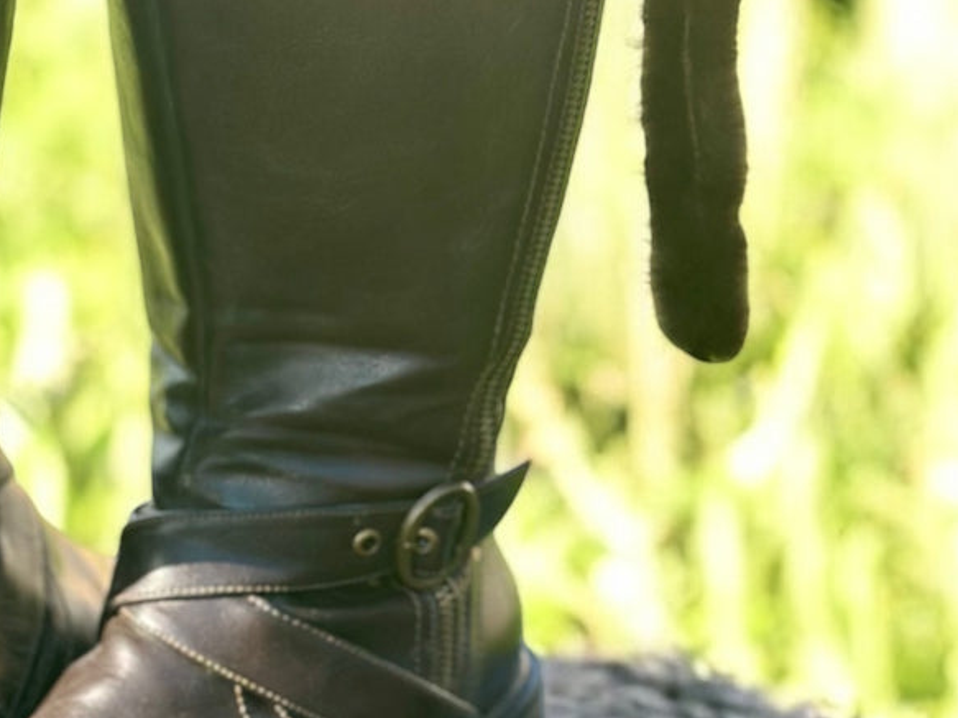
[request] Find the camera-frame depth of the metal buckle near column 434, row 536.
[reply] 94.2 cm
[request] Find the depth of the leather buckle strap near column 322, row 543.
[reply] 92.8 cm
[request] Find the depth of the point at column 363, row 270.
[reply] 90.1 cm
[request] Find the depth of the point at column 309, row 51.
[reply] 87.0 cm
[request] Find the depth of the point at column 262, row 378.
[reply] 92.7 cm
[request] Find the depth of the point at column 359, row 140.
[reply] 88.0 cm
